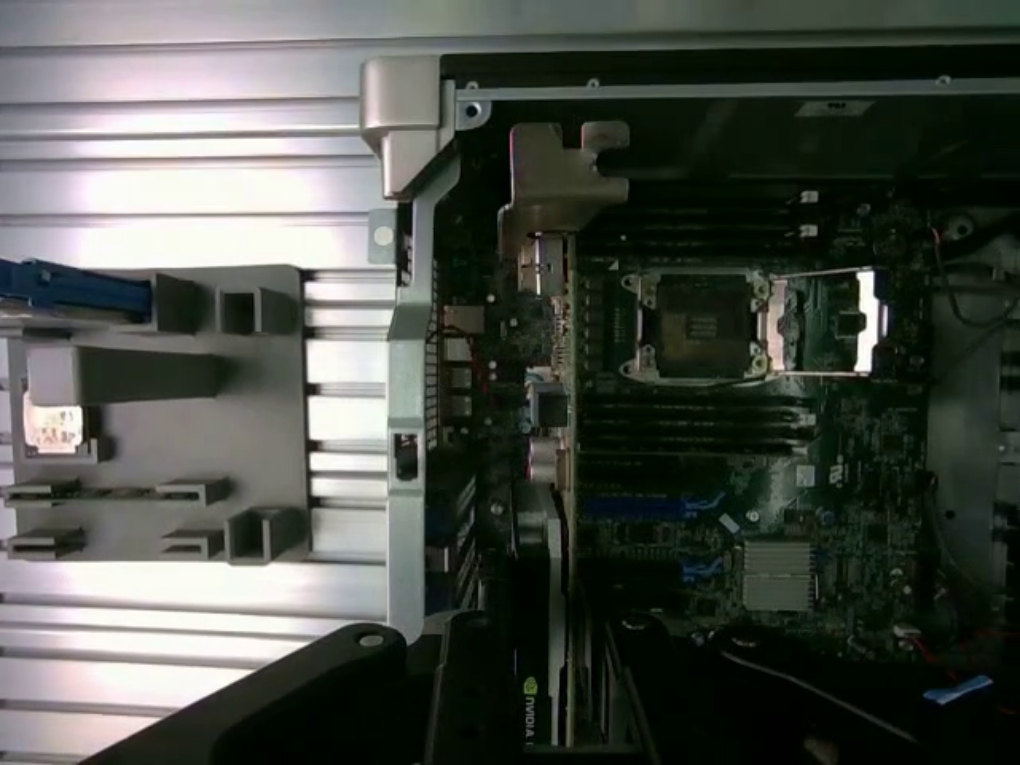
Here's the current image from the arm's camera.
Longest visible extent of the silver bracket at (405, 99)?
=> approx. 5.7 centimetres
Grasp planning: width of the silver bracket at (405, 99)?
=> approx. 4.0 centimetres
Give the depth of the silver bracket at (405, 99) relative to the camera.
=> approx. 26.1 centimetres
